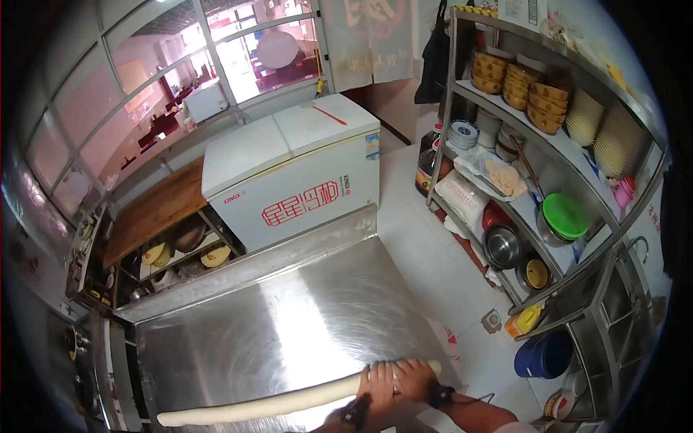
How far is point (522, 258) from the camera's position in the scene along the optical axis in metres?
1.113

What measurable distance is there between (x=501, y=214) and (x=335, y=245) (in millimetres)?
1348

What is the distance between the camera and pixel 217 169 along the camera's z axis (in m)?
1.422

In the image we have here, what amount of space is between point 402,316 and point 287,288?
37.5 cm

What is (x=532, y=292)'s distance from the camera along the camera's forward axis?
0.954 meters

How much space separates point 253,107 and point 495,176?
1.714 meters

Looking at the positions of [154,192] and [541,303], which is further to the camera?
[154,192]

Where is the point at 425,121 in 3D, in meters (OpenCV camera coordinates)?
(0.834, -0.979, 1.882)

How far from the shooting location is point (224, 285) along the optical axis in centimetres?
65.8

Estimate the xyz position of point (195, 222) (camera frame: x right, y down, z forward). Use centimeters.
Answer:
(-102.7, 0.7, 134.7)

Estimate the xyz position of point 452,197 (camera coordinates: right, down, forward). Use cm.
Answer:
(83.0, -18.0, 146.9)

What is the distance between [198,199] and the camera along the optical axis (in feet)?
3.746

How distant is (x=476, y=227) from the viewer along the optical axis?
1.392 meters

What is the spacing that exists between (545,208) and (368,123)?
106.9 centimetres

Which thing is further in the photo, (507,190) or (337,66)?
(337,66)

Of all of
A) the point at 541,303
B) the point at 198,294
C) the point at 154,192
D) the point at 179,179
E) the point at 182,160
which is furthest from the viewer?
the point at 182,160

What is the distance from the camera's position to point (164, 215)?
41.33 inches

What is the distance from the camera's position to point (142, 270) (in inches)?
48.77

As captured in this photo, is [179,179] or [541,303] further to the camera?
[179,179]

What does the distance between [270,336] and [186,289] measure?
0.332m

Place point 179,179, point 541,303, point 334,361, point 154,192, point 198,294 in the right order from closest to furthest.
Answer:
1. point 334,361
2. point 198,294
3. point 541,303
4. point 154,192
5. point 179,179

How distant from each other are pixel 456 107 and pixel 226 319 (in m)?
1.765

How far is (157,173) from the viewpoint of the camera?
4.067ft
